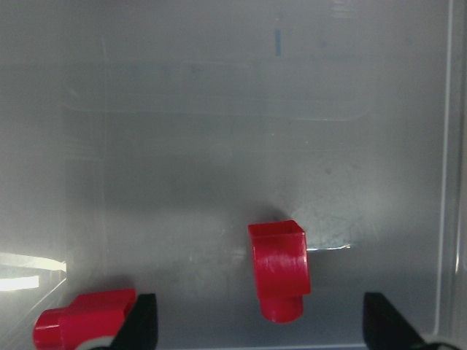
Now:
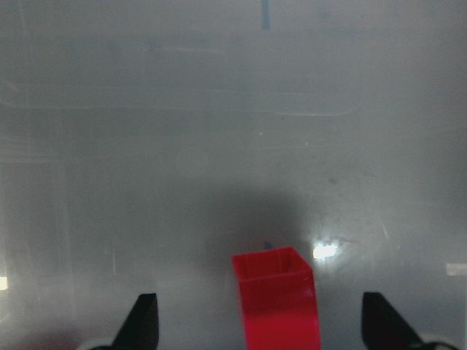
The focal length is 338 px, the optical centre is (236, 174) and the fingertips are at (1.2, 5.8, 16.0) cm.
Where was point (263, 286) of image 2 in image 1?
[268, 242]
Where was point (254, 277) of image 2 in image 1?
[263, 235]
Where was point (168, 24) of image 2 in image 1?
[204, 52]
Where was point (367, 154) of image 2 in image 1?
[355, 152]
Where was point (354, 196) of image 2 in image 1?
[344, 183]
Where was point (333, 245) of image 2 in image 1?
[326, 220]
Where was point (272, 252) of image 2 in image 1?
[278, 223]
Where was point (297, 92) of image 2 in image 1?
[302, 102]
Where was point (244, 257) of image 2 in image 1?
[257, 225]
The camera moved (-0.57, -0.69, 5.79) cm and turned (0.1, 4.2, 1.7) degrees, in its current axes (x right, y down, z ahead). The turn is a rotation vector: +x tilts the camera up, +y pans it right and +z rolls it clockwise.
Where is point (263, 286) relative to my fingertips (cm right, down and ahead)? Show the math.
Same point in image 1: (268, 242)
Lens distortion: small
With the camera's turn undone = (268, 242) rotated by (-0.1, -4.2, -1.7) degrees = (245, 242)
Shift in y = 242 − 286 = -44 px
Pixels from centre = 242 − 174 = 68 px
Depth = (focal length × move down − pixels from centre × move ahead) / shift = (338 × (-0.69) − 68 × 5.79) / (-44) = (-233.22 − 393.72) / (-44) = -626.94 / (-44) = 14.2 cm
Right of the camera = (x − centre x) × depth / focal length = (263 − 236) × 14.2 / 338 = 1.1 cm
Down from the camera = (y − centre y) × depth / focal length = (286 − 174) × 14.2 / 338 = 4.7 cm
Offset = (right, down, depth) − fingertips = (1.1, 4.7, 14.2) − (1.2, 5.8, 16.0) = (-0.1, -1.1, -1.8) cm
Between the fingers? maybe
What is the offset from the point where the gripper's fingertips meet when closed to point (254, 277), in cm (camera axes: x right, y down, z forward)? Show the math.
Same point in image 1: (263, 235)
Lens distortion: small
With the camera's turn undone = (263, 235) rotated by (-0.1, -4.2, -1.7) degrees = (240, 235)
Shift in y = 235 − 277 = -42 px
Pixels from centre = 235 − 174 = 61 px
Depth = (focal length × move down − pixels from centre × move ahead) / shift = (338 × (-0.69) − 61 × 5.79) / (-42) = (-233.22 − 353.19) / (-42) = -586.41 / (-42) = 14.0 cm
Right of the camera = (x − centre x) × depth / focal length = (254 − 236) × 14.0 / 338 = 0.7 cm
Down from the camera = (y − centre y) × depth / focal length = (277 − 174) × 14.0 / 338 = 4.3 cm
Offset = (right, down, depth) − fingertips = (0.7, 4.3, 14.0) − (1.2, 5.8, 16.0) = (-0.5, -1.5, -2.0) cm
Between the fingers? maybe
